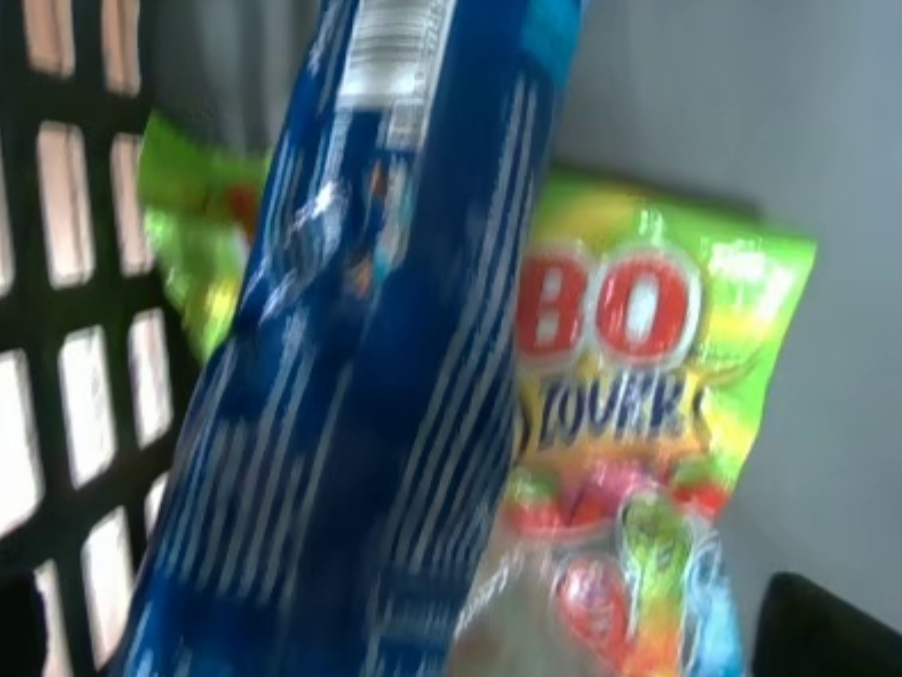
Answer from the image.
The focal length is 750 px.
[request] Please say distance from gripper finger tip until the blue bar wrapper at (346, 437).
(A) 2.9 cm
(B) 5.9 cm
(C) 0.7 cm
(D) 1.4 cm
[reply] (A) 2.9 cm
